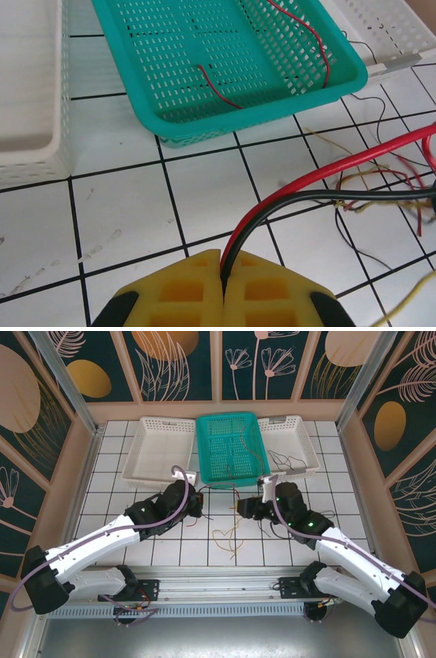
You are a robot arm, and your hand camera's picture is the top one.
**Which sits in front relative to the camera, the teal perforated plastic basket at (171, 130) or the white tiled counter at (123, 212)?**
the teal perforated plastic basket

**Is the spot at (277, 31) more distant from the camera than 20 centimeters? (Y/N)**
Y

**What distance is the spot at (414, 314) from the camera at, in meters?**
0.313 meters

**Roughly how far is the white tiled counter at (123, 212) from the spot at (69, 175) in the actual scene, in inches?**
2.7 inches

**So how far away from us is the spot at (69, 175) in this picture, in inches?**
11.0 inches

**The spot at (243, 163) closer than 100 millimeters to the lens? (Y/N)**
N

